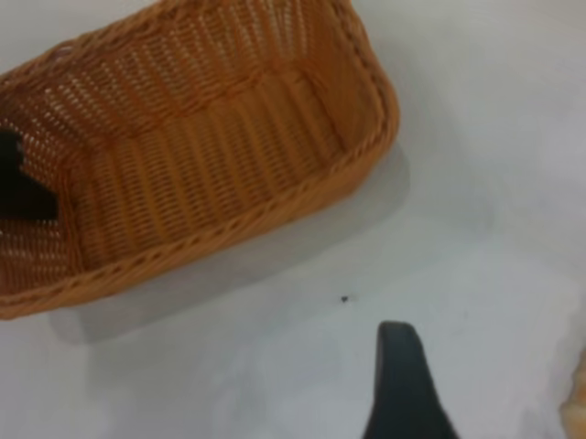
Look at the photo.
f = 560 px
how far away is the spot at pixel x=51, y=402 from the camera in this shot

39.1 cm

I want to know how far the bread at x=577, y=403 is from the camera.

29.4 cm

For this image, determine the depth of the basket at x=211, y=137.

43.9 cm

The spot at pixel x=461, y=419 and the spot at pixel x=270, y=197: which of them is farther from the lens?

the spot at pixel x=270, y=197

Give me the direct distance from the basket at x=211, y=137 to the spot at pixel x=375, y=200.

14.0 cm

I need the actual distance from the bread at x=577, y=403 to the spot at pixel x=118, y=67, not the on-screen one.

36.1 cm

